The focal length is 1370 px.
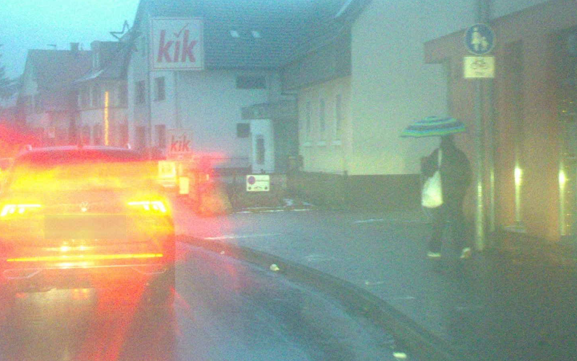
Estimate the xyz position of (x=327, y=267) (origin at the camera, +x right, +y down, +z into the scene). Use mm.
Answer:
(462, 1020, 16153)

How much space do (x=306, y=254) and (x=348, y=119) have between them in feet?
60.6

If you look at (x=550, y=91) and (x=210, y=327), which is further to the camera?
(x=550, y=91)

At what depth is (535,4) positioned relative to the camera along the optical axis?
1998cm

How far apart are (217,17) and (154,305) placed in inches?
1549

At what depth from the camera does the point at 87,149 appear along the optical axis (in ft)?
42.1

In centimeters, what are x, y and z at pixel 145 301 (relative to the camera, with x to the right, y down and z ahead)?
(-131, 109, 1258)

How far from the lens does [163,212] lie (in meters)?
12.7

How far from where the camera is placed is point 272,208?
33.8 meters

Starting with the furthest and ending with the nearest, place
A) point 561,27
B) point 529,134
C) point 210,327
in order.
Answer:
point 529,134 > point 561,27 > point 210,327

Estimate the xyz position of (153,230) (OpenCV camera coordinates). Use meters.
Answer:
(-1.25, 0.46, 12.65)

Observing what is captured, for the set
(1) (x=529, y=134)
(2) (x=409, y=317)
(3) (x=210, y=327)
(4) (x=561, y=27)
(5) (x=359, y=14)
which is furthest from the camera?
(5) (x=359, y=14)

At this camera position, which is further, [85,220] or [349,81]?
[349,81]

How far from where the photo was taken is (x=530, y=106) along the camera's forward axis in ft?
69.7

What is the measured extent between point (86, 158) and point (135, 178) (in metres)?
0.48

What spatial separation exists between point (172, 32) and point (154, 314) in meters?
39.3

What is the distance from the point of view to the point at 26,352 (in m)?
12.4

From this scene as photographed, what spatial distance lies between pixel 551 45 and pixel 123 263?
9.12m

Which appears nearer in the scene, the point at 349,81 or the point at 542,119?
the point at 542,119

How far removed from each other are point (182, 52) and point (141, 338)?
39315 millimetres

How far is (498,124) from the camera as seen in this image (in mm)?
21585

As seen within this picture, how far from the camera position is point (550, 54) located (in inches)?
770

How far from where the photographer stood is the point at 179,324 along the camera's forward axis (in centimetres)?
1247
